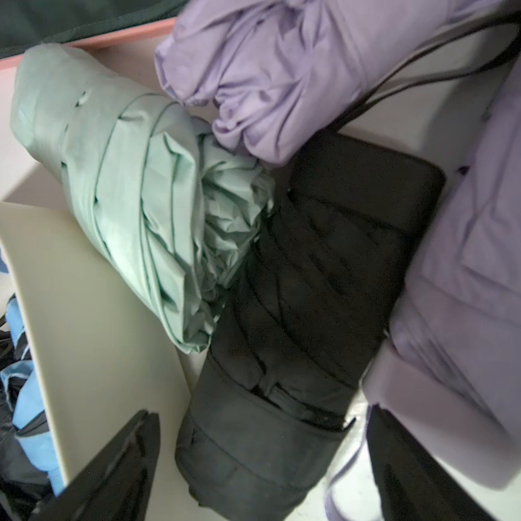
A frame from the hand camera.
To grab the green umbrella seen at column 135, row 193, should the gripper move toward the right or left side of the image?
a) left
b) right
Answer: a) left
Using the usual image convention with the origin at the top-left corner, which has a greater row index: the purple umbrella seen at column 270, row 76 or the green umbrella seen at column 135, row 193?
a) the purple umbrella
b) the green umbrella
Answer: b) the green umbrella
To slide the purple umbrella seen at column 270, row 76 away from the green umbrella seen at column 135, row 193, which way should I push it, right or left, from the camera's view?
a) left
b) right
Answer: b) right
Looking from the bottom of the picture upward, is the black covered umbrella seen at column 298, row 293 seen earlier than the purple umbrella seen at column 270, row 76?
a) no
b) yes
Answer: b) yes
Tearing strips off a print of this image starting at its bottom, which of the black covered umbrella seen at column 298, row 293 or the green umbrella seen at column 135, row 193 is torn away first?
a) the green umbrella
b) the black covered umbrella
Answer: b) the black covered umbrella
